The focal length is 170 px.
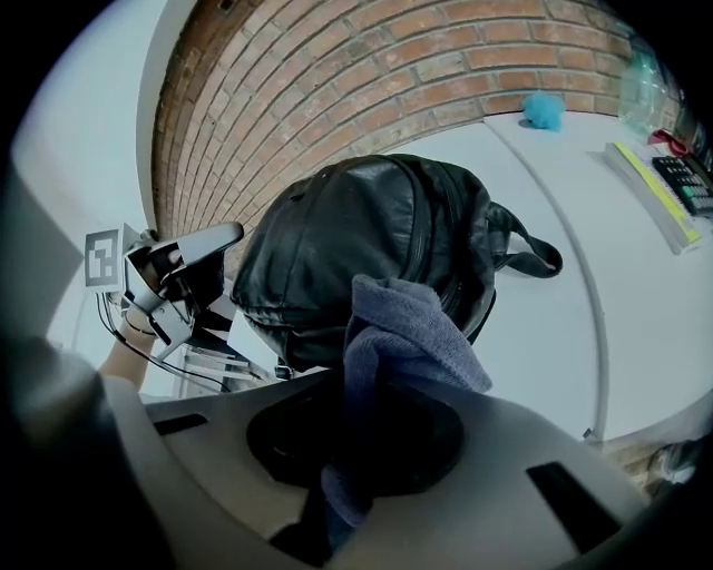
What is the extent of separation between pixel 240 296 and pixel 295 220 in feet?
0.454

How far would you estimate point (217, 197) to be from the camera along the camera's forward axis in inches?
25.60

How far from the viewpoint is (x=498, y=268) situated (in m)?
0.114

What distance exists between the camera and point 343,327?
14.6 cm

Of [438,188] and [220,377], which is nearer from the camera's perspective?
[438,188]

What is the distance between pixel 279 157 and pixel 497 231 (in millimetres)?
661

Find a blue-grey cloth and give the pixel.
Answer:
(402, 334)

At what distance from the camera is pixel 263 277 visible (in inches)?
7.52

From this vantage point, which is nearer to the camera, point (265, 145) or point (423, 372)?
point (423, 372)

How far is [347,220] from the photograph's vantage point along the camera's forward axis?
16.5 cm

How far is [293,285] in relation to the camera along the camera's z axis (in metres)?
0.161

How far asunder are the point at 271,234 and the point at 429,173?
0.728 ft

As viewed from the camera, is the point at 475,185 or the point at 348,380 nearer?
the point at 348,380

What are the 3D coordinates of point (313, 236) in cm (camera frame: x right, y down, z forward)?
(-4.8, -5.3, 16.9)

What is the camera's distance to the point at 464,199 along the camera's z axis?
0.154 meters

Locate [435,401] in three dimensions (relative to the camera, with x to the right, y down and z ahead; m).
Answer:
(0.033, 0.050, 0.061)

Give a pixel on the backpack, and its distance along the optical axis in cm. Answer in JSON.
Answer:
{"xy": [368, 234], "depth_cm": 15.9}

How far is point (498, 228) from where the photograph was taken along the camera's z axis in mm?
138

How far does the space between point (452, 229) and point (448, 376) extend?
145mm
